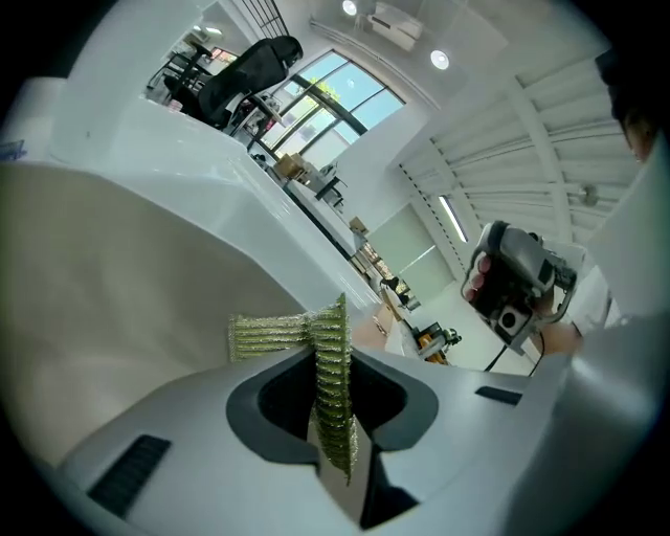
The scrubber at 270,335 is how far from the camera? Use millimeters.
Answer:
105 millimeters
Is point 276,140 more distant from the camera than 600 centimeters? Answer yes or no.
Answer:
no
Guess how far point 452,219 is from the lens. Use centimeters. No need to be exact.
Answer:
277 centimeters
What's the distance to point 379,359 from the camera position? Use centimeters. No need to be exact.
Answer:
8 centimeters
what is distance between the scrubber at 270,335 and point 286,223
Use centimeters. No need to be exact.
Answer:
16 centimeters
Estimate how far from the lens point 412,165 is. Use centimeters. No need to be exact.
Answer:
305 centimeters
